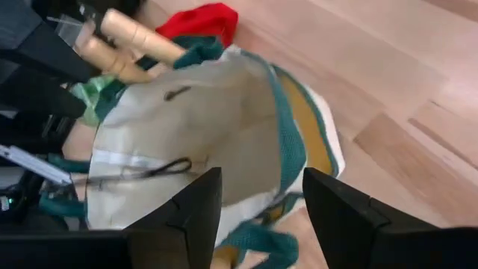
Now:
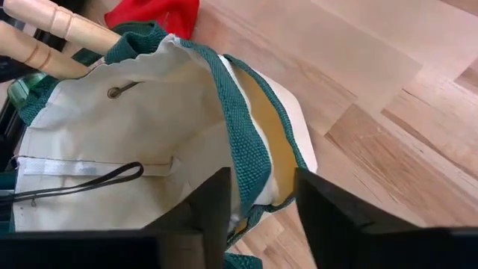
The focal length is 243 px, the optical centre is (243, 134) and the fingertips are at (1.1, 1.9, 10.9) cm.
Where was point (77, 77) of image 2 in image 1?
[144, 81]
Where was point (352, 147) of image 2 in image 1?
[378, 152]
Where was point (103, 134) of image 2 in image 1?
[157, 130]
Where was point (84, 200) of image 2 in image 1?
[136, 188]
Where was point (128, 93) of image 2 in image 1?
[181, 97]
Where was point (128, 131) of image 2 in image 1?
[176, 130]
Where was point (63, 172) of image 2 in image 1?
[123, 163]
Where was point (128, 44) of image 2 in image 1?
[196, 54]
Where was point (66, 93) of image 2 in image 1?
[132, 96]
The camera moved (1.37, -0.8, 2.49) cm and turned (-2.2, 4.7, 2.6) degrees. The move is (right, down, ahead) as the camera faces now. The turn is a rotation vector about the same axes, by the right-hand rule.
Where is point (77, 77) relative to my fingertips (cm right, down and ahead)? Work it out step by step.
In image 1: (144, 81)
Lens distortion: small
With the camera's turn undone = (144, 81) rotated by (2.2, -4.7, -2.6) degrees = (116, 74)
Disparity in x = 116 - 77 = 39 px
Pixels from centre = 116 - 243 = -127 px
Depth = (focal length * move right - pixels from centre * move ahead) / disparity = (243 * 1.37 - (-127) * 2.49) / 39 = (332.91 - (-316.23)) / 39 = 649.14 / 39 = 16.6 cm
Right of the camera ≈ -11.5 cm
Down from the camera ≈ -4.0 cm
Offset = (right, down, depth) - fingertips = (-11.5, -4.0, 16.6) - (1.1, 1.9, 10.9) = (-12.6, -5.9, 5.7) cm
Between the fingers? no
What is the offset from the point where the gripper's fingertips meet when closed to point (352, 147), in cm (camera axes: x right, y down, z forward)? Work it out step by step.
In image 1: (378, 152)
Lens distortion: small
With the camera's turn undone = (378, 152) rotated by (2.2, -4.7, -2.6) degrees = (353, 137)
Disparity in y = 137 - 147 = -10 px
Pixels from centre = 137 - 134 = 3 px
Depth = (focal length * move down - pixels from centre * move ahead) / disparity = (243 * (-0.8) - 3 * 2.49) / (-10) = (-194.4 - 7.47) / (-10) = -201.87 / (-10) = 20.2 cm
Right of the camera = (x - centre x) * depth / focal length = (352 - 243) * 20.2 / 243 = 9.1 cm
Down from the camera = (y - centre y) * depth / focal length = (147 - 134) * 20.2 / 243 = 1.1 cm
Offset = (right, down, depth) - fingertips = (9.1, 1.1, 20.2) - (1.1, 1.9, 10.9) = (8.0, -0.8, 9.3) cm
Between the fingers? no
